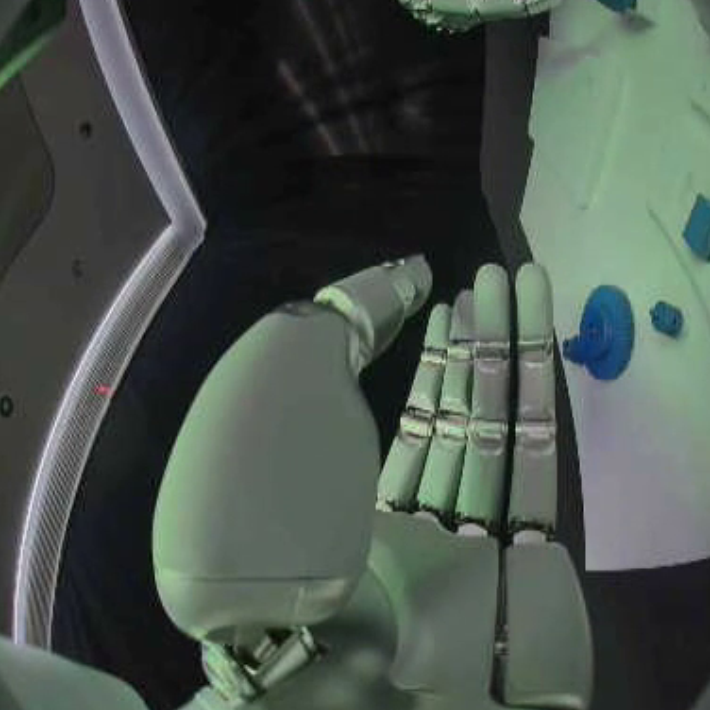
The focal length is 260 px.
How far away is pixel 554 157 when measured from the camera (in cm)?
16.9

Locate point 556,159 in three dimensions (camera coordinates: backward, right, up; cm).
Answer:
(-16.6, 18.3, 14.5)

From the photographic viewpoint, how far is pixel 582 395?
167 mm

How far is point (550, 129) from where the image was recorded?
162mm

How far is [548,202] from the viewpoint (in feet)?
0.655

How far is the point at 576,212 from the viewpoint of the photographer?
0.153 meters

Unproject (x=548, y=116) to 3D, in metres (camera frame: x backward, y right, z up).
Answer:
(-0.158, 0.178, 0.180)

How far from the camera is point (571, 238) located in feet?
0.552

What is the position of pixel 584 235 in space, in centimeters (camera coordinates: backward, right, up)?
(-14.8, 18.2, 7.8)

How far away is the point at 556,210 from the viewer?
0.614ft

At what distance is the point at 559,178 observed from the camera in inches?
6.63

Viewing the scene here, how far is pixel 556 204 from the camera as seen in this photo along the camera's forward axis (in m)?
0.185
